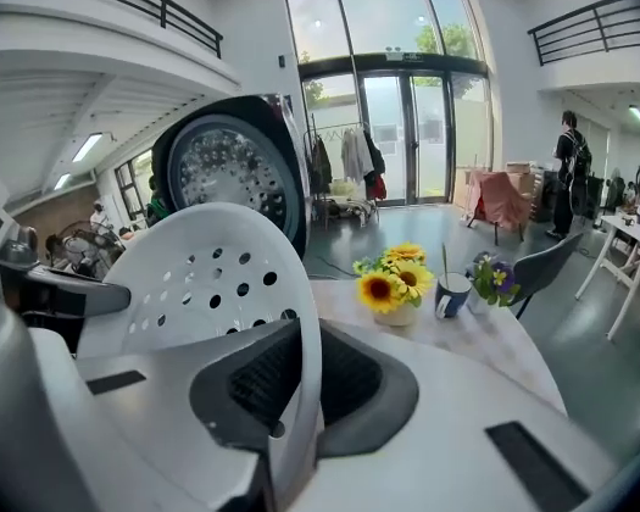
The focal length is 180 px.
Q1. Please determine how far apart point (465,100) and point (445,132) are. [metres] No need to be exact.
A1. 0.75 m

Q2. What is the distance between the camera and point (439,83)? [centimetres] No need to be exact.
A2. 201 cm

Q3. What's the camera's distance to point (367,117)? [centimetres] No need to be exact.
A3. 249 cm

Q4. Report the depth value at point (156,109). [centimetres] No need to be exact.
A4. 189 cm

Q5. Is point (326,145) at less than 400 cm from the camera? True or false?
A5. true

